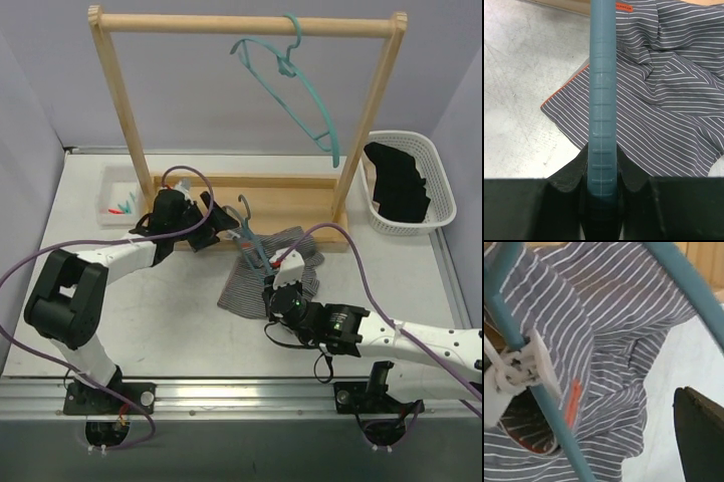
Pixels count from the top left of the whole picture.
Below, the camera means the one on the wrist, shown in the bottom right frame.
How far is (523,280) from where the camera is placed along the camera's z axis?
0.633 feet

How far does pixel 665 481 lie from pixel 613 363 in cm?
25.6

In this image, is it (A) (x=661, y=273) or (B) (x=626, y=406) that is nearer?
(A) (x=661, y=273)

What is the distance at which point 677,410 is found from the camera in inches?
5.88

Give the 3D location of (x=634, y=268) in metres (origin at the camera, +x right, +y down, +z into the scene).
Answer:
(0.021, -0.065, 0.297)

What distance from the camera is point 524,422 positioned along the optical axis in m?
0.203

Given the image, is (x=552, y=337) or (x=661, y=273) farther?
(x=661, y=273)

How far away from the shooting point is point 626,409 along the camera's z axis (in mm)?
361

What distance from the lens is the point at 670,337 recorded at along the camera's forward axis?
18.04 inches

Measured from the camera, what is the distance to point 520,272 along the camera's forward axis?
0.637ft

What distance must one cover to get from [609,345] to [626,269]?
0.201 feet

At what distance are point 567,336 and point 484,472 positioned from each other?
0.365 ft

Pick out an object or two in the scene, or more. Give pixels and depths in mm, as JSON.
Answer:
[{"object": "clip", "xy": [507, 378], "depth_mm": 155}]

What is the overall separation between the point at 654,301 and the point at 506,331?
0.492 feet

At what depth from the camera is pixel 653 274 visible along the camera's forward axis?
30.7 centimetres

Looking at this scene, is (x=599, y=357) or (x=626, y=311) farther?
(x=599, y=357)

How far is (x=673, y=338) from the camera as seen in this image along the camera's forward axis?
464 millimetres

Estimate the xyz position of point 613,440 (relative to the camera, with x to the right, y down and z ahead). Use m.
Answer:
(0.007, 0.064, 0.360)
